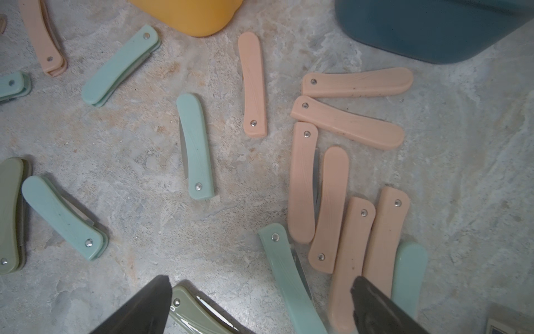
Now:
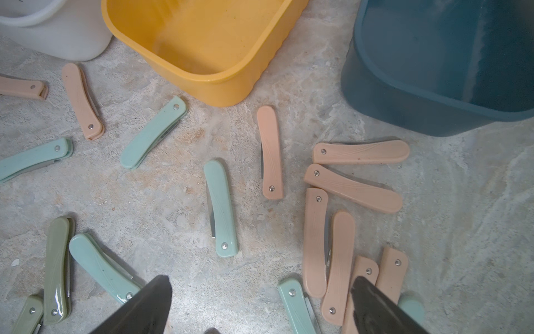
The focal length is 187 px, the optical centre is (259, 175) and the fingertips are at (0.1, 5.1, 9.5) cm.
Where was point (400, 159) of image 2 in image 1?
[402, 88]
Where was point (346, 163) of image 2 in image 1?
[340, 96]
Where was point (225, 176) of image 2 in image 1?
[202, 112]
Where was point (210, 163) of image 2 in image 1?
[183, 97]
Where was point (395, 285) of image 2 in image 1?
[394, 228]
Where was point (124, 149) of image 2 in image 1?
[87, 84]
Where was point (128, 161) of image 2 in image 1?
[90, 95]
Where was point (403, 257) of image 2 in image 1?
[405, 197]
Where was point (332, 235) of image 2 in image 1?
[322, 173]
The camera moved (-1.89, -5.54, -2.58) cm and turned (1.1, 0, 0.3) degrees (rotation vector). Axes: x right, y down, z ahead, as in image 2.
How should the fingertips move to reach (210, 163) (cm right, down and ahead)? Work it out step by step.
In image 1: (183, 97)
Lens distortion: small
Corrected for the turn = (183, 97) rotated by (-1.1, 0, -0.3) degrees = (183, 102)
Disparity in y = 102 - 163 = -61 px
Pixels from centre = 102 - 175 = -73 px
Depth = (focal length × move down - pixels from centre × move ahead) / disparity = (187 × (-5.54) - (-73) × (-2.58)) / (-61) = (-1035.98 - 188.34) / (-61) = -1224.32 / (-61) = 20.1 cm
Right of the camera = (x - centre x) × depth / focal length = (210 - 259) × 20.1 / 187 = -5.3 cm
Down from the camera = (y - centre y) × depth / focal length = (163 - 175) × 20.1 / 187 = -1.3 cm
Offset = (right, down, depth) - fingertips = (-5.3, -1.3, 20.1) - (0.1, 5.1, 9.5) = (-5.4, -6.4, 10.6) cm
Between the fingers? no
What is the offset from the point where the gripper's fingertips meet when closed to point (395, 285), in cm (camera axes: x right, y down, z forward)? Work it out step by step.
In image 1: (394, 228)
Lens distortion: small, but non-square pixels can throw off triangulation
Estimated depth ≈ 17.9 cm
Right of the camera ≈ 13.1 cm
Down from the camera ≈ 9.8 cm
Offset = (right, down, depth) - fingertips = (13.1, 9.8, 17.9) - (0.1, 5.1, 9.5) = (13.0, 4.7, 8.4) cm
Between the fingers? no
